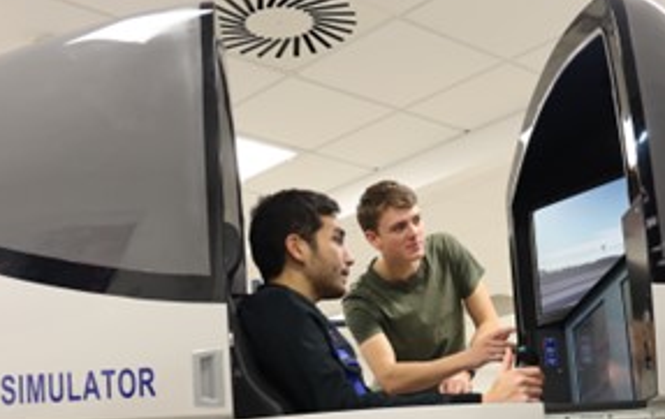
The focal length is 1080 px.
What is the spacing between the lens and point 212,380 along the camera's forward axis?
120 centimetres

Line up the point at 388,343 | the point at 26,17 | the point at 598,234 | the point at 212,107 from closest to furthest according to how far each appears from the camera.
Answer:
the point at 212,107, the point at 598,234, the point at 388,343, the point at 26,17

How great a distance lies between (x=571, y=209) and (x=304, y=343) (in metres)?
0.71

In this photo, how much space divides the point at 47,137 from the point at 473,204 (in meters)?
6.33

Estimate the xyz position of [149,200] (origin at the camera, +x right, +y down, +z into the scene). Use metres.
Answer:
(-0.21, -0.01, 1.27)

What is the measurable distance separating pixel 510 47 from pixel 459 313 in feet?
9.09

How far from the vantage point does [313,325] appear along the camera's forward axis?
1473mm

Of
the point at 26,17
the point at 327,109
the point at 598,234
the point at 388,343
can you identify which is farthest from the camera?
the point at 327,109

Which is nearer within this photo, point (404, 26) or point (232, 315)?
point (232, 315)

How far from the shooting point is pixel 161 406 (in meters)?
1.17

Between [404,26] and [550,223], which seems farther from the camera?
[404,26]

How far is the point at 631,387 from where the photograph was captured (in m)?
1.51

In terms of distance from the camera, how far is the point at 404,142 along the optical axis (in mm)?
6443

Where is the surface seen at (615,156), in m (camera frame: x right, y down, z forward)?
(0.50, -0.09, 1.92)

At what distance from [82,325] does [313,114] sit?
15.7 ft

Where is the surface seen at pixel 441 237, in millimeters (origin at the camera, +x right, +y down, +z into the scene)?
(288, 75, 2837)

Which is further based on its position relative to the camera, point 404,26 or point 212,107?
point 404,26

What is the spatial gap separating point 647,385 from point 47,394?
677 millimetres

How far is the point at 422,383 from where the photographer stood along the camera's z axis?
2.28m

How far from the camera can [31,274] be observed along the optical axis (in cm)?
123

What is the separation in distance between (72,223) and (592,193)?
990 mm

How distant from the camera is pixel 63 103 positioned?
1.35 meters

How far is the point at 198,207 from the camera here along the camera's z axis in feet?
4.18
